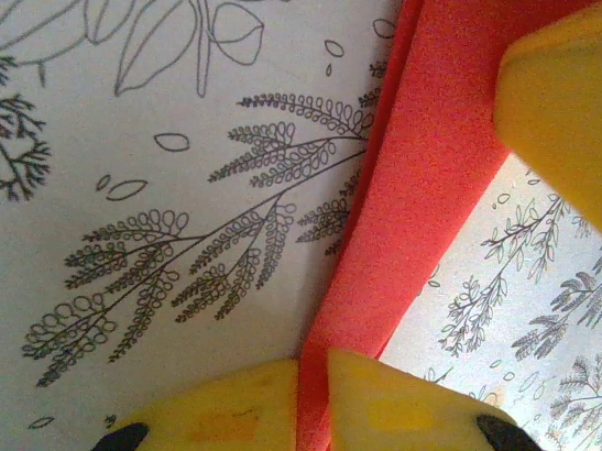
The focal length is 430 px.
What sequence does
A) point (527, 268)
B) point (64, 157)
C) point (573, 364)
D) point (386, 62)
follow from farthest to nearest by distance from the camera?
point (573, 364)
point (527, 268)
point (386, 62)
point (64, 157)

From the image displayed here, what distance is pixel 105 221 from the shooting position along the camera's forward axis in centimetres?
6.6

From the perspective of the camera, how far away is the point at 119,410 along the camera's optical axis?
75 millimetres

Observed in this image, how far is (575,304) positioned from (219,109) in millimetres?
151

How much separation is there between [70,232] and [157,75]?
27mm

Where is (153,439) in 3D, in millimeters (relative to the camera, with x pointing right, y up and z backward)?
(-21, -30, -61)

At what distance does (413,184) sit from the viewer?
9.2 cm

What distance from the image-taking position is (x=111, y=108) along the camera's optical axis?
0.062 meters

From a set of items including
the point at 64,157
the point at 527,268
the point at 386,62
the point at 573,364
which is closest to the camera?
the point at 64,157

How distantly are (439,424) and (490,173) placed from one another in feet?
0.192

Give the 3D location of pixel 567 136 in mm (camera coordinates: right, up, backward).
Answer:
(45, 15, -72)

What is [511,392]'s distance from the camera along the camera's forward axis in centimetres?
14.8

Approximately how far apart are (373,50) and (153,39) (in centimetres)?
4.2

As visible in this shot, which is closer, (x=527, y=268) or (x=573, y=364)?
(x=527, y=268)

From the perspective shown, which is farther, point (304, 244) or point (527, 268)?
point (527, 268)

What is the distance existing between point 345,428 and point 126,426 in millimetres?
35

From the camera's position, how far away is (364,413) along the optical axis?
0.068 meters

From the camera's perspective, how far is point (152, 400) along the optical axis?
0.255 ft

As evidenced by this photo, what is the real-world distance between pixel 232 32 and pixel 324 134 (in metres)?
0.025

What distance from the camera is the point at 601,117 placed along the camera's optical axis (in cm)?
6.5

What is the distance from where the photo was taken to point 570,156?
7.2 cm

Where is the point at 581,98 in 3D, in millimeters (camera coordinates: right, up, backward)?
(45, 20, -67)

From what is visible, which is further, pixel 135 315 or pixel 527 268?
pixel 527 268
